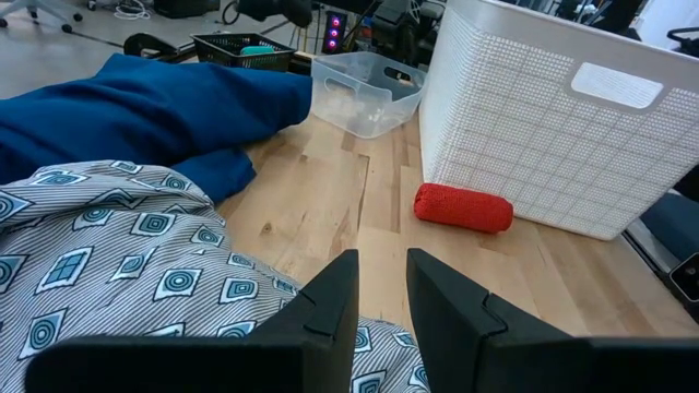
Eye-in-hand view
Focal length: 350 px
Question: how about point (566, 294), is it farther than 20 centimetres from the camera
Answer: Yes

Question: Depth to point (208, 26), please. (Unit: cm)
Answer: 407.8

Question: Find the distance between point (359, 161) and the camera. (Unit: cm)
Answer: 47.7

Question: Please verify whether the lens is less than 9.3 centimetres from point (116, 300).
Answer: No

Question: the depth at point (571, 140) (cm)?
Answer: 36.8

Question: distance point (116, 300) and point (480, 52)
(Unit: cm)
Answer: 33.8

